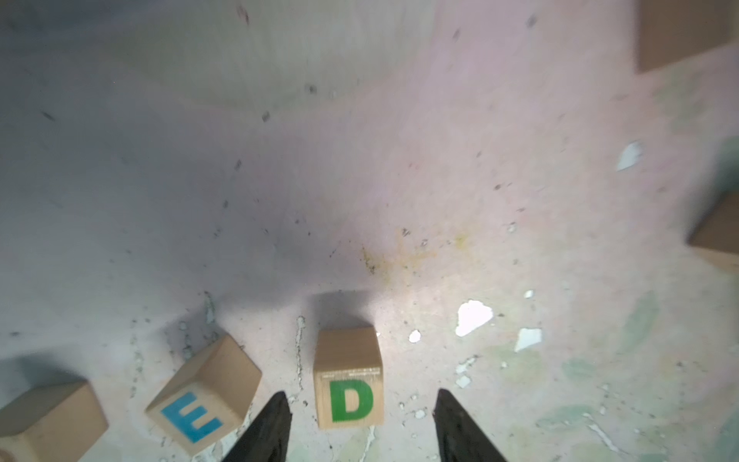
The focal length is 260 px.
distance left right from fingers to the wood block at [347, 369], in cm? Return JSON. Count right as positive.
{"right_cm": -0.6}

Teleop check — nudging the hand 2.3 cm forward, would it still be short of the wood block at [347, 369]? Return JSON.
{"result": false}

